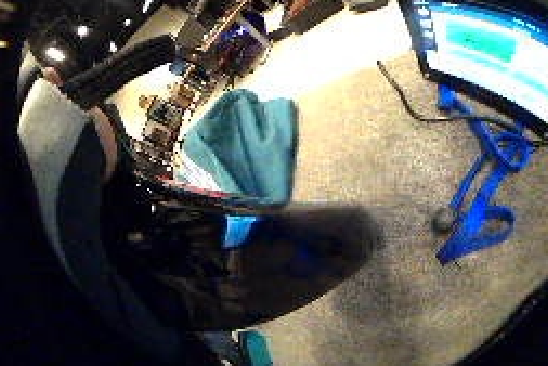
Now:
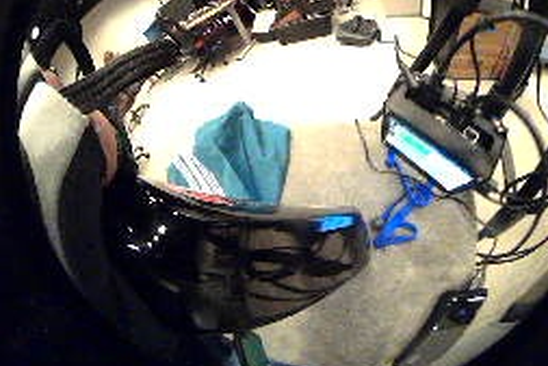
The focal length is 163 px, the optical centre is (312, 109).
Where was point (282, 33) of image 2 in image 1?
[296, 24]
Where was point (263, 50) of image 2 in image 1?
[282, 47]
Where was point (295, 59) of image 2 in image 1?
[314, 42]
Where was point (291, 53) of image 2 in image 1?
[309, 38]
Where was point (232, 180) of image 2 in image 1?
[223, 176]
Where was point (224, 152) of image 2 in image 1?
[209, 144]
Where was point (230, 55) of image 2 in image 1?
[254, 62]
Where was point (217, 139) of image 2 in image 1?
[202, 131]
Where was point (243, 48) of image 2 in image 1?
[264, 52]
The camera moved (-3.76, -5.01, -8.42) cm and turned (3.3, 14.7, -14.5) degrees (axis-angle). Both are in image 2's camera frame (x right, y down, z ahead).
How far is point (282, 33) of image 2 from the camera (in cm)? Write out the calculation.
In image 1: (296, 24)
Lens distortion: too large to triangulate
Estimated depth ≈ 153.5 cm
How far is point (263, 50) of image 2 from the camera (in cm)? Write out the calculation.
In image 1: (282, 47)
Lens distortion: small
Corrected for the turn = (282, 47) rotated by (-3.3, -14.7, 14.5) degrees = (254, 42)
Shift in x = 254 − 263 = -9 px, too small to triangulate
Estimated depth ≈ 179.0 cm
